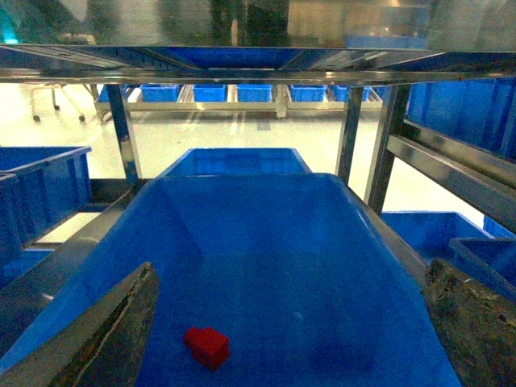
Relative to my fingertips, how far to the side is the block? Estimate: 8.1cm to the left.
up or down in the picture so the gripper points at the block Direction: down.
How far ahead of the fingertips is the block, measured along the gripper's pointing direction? Roughly 18.0cm.
